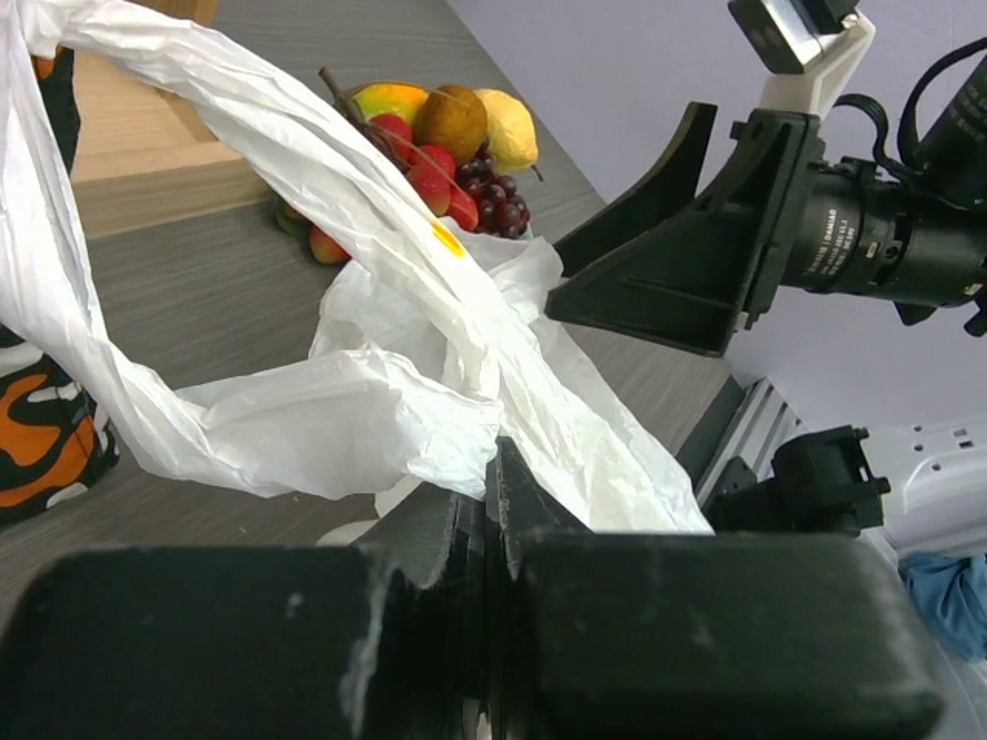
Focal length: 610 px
the brown fruit seen at (451, 122) grip opening	5 cm
distance from camera to the brown fruit seen at (451, 122)	47 cm
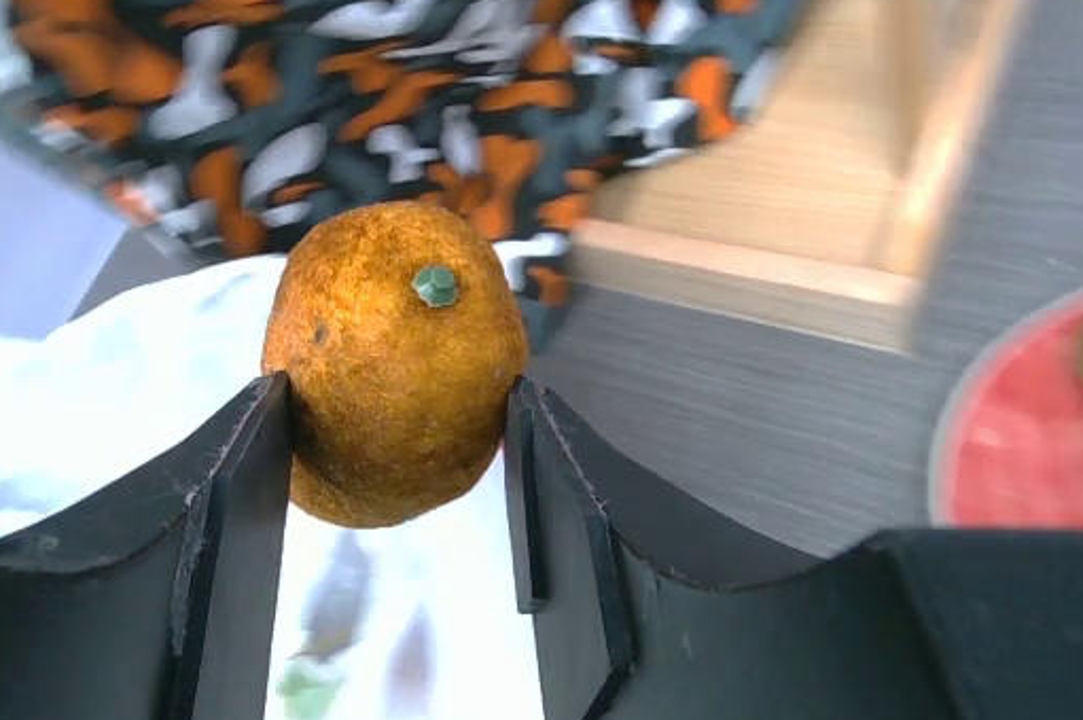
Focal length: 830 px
the fruit seen at (399, 342) grip opening	4 cm
distance from camera to the red plate seen at (1016, 452)	34 cm
